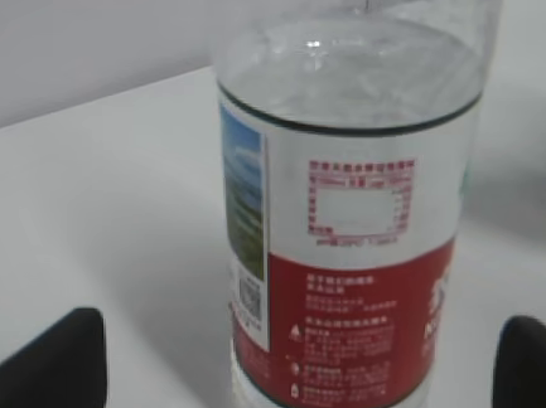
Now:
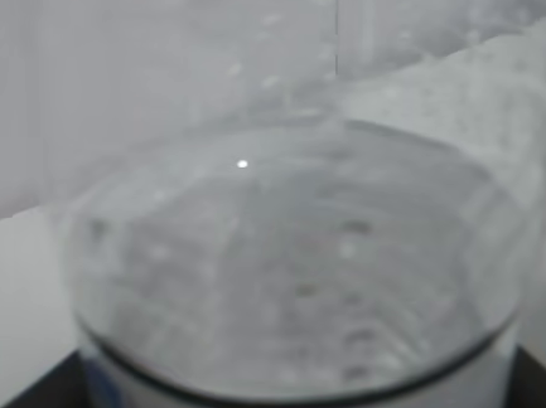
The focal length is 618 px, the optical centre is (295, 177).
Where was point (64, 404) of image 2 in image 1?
on the gripper
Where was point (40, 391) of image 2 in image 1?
on the gripper
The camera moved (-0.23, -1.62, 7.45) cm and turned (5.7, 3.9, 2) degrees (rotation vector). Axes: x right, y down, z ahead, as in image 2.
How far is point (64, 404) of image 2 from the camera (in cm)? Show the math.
Match in image 1: it moves with the camera, so can't triangulate
Estimated depth ≈ 8.3 cm
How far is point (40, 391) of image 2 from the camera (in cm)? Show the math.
Match in image 1: it moves with the camera, so can't triangulate
Estimated depth ≈ 8.7 cm
